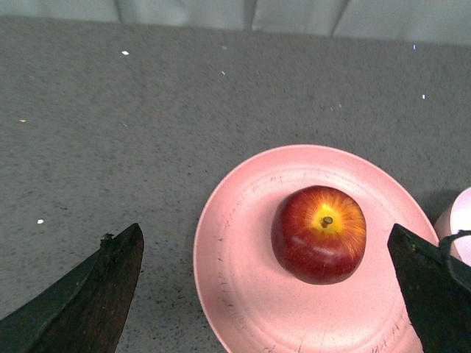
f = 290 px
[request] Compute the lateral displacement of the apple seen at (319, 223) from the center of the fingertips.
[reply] right by 54 mm
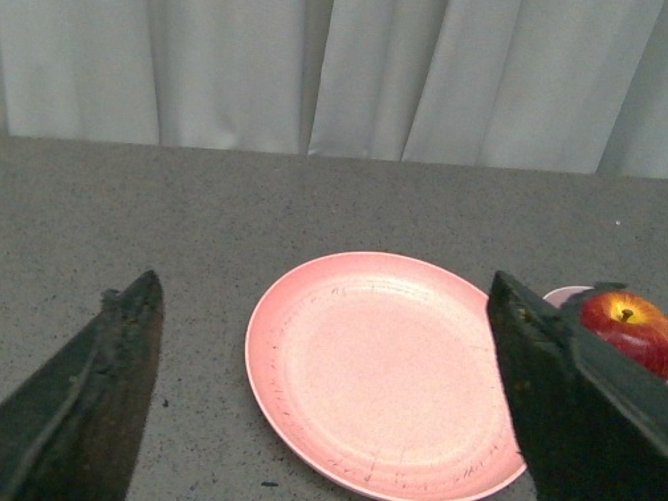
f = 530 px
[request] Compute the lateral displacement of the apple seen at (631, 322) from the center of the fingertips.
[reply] right by 252 mm
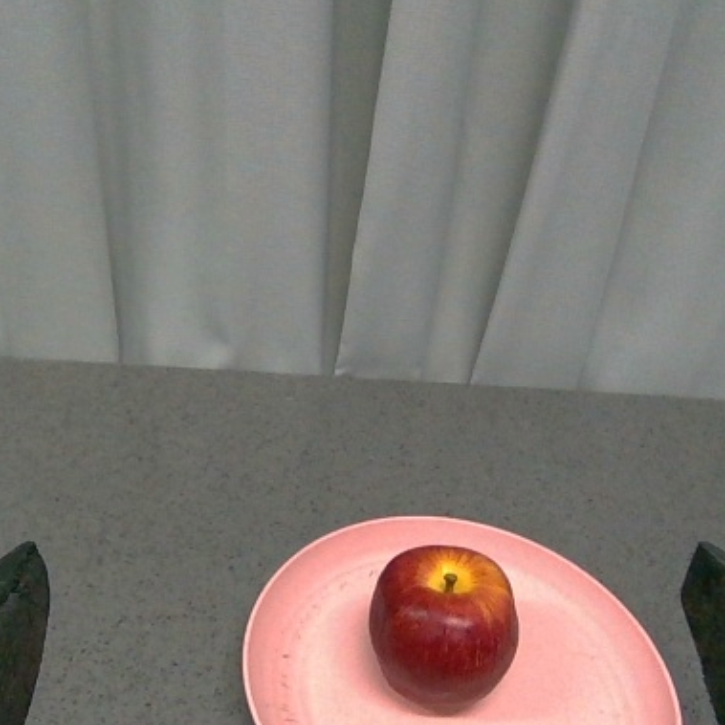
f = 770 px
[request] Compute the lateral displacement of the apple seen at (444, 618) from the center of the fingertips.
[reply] right by 65 mm
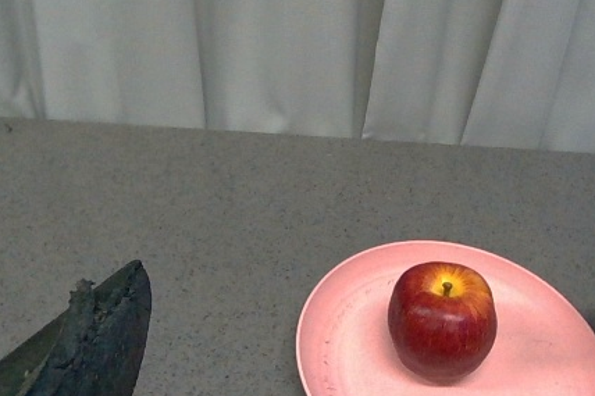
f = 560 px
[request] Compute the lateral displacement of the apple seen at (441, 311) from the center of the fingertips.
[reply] right by 67 mm
